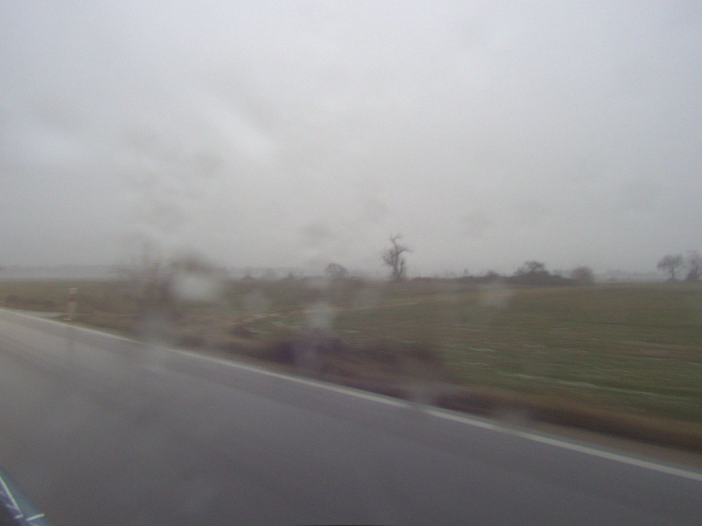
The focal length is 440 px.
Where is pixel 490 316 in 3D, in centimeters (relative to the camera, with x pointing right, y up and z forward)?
(855, -320, 2701)

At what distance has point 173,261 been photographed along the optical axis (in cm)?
2046

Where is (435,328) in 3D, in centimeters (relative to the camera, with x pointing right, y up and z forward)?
(419, -312, 2167)

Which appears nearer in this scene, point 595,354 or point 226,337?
point 595,354

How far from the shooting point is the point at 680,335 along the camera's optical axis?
18.2 m

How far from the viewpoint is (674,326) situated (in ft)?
72.7

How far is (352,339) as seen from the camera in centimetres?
1797

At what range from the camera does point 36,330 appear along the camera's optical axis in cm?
1221

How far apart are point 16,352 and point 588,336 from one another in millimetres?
18552

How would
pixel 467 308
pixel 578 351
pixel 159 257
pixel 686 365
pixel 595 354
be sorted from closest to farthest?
pixel 686 365 → pixel 595 354 → pixel 578 351 → pixel 159 257 → pixel 467 308

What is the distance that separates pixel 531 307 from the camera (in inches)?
1341

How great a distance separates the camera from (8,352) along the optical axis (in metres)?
8.55

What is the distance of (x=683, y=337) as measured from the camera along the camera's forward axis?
57.7 ft

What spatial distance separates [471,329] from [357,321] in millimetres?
5891

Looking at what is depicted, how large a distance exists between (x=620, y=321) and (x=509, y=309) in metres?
8.75

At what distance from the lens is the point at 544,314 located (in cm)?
2963

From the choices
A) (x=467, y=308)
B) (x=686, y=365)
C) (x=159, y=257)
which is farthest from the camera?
(x=467, y=308)

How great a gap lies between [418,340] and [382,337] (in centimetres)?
198

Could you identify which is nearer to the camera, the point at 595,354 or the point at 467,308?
the point at 595,354

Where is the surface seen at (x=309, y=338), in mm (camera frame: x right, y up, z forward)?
(-1704, -3027, 18078)

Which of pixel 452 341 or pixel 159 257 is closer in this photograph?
pixel 452 341

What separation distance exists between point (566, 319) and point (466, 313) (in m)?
5.92

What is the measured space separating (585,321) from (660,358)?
1186 centimetres
